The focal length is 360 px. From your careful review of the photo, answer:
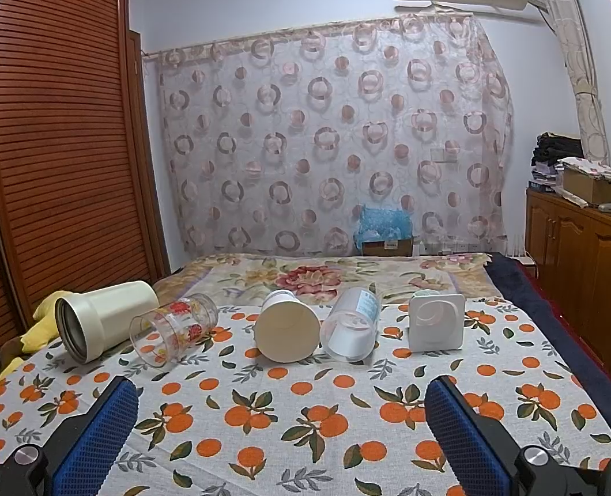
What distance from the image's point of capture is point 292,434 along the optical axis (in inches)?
10.24

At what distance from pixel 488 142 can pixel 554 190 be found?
1.667 feet

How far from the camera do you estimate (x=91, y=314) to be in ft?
1.202

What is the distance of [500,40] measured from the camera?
177.1cm

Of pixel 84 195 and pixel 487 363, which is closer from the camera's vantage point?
pixel 487 363

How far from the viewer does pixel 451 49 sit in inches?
72.67

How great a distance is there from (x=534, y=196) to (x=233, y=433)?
90.10 inches

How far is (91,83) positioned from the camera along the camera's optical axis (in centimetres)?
106.7

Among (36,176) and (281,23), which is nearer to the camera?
(36,176)

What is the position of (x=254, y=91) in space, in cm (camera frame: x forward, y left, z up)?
(213.5, 31.4, 101.9)

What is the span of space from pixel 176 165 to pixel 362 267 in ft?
5.153

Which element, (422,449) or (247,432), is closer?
(422,449)

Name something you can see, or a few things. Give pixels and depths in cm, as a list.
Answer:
- patterned curtain (329,136): 214.9 cm

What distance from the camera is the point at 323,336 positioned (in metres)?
0.369

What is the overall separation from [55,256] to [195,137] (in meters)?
1.553

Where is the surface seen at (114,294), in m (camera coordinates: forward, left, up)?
(0.420, 0.252, -0.057)

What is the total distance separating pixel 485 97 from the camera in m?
1.879

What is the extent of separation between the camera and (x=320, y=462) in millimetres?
228
